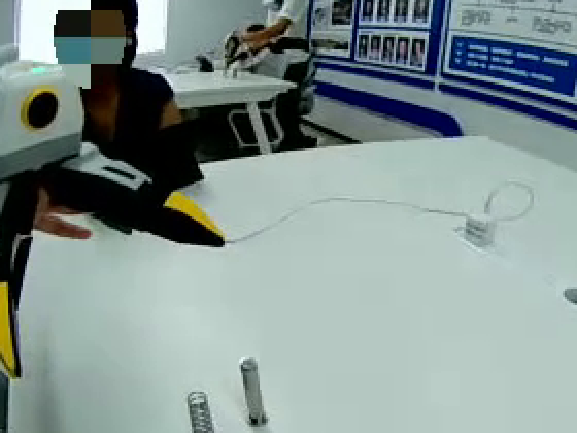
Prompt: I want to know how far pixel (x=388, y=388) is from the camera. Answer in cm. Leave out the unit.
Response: 32

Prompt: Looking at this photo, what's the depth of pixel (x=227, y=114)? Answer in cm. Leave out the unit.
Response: 254

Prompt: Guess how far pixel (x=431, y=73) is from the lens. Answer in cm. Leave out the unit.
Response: 296

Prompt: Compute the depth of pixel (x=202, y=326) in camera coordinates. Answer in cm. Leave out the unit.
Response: 41

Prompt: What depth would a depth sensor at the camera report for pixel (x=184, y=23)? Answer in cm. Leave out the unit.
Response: 431

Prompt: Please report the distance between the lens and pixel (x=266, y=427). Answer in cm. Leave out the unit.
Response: 29

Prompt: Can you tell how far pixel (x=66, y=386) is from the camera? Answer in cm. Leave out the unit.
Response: 33

